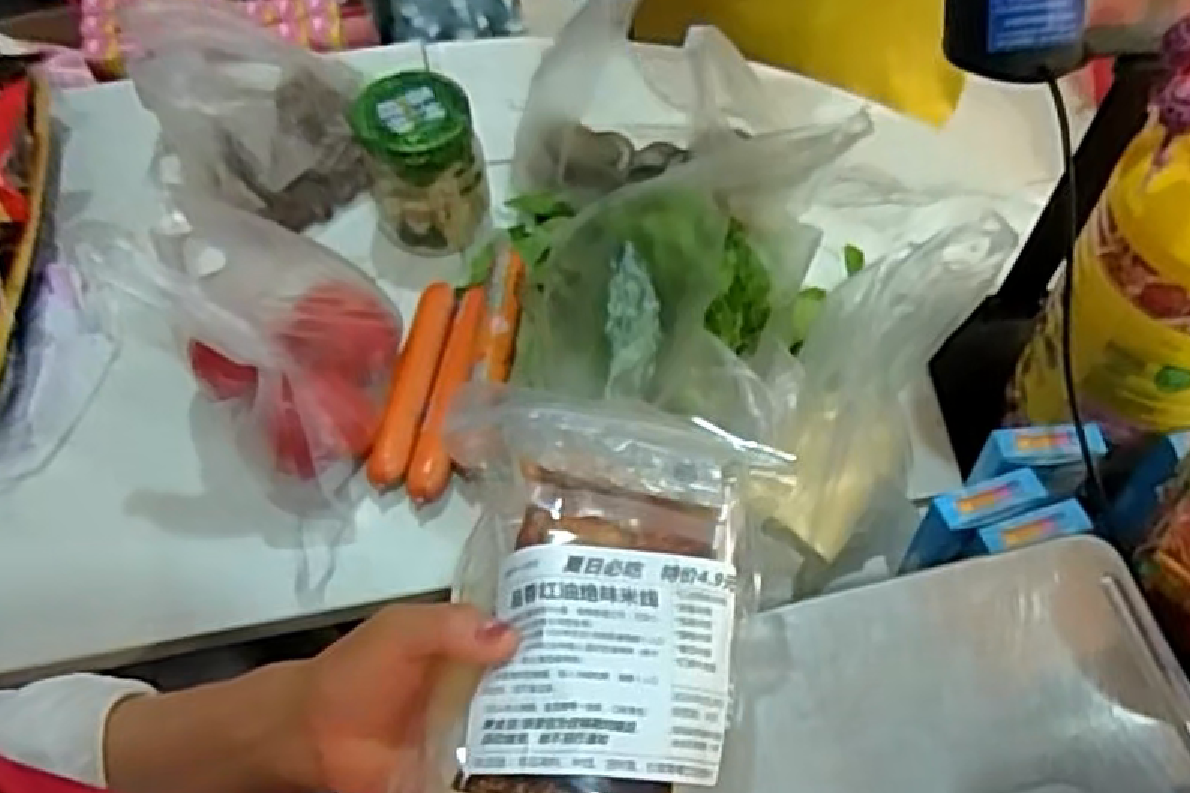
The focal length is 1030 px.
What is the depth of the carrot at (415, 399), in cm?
75.3
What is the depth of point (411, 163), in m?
0.77
